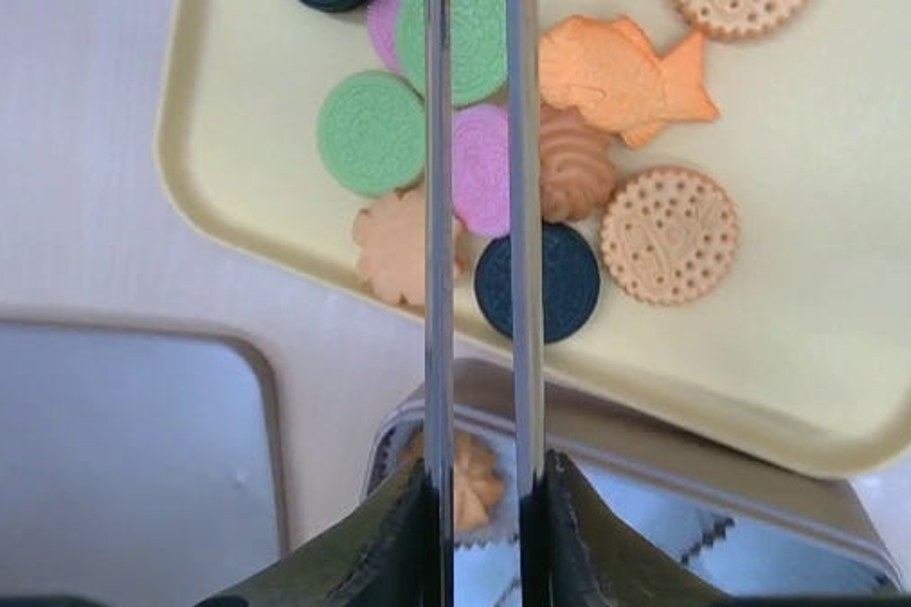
The yellow tray at [897, 144] is the destination. Which way should the swirl cookie at [577, 172] be pushed: left or right?
Right

Keeping the camera still, which direction would the tan cookie at [668, 235] have to move to be centred left-to-right in the image? Answer left or right.
Left

Is the tan cookie at [668, 235] slimmer than 9 centimetres?
Yes

